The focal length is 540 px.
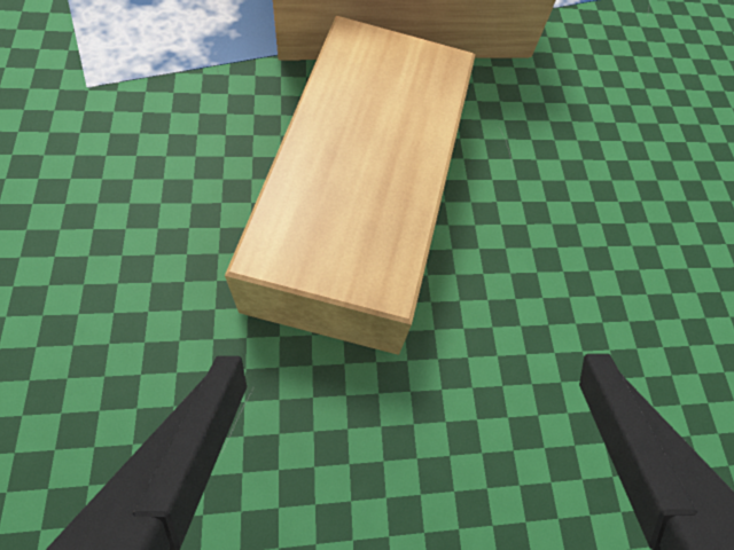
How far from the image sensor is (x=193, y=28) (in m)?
0.234

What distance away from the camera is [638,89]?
240 millimetres

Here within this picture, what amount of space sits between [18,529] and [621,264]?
20.7 centimetres

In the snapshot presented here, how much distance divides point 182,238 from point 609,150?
0.174 metres

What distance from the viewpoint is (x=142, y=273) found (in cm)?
18.4

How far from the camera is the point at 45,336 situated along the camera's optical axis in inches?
6.81

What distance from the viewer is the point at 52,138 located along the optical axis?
0.672 feet

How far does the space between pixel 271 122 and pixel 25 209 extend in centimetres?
8.9

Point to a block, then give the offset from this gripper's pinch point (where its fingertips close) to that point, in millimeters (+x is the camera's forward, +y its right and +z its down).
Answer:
(354, 189), offset (58, -13, -46)

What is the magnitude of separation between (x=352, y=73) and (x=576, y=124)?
0.103 meters

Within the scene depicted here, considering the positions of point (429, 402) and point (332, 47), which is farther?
point (332, 47)

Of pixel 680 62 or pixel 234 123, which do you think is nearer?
pixel 234 123

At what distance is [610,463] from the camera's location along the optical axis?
0.167m

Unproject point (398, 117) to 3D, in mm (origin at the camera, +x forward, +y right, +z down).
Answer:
(182, 11, -53)

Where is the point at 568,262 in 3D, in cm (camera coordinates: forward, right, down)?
(19.8, 7.6, -0.4)

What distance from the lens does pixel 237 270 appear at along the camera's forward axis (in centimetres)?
15.4

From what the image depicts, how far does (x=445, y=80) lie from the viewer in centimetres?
19.1
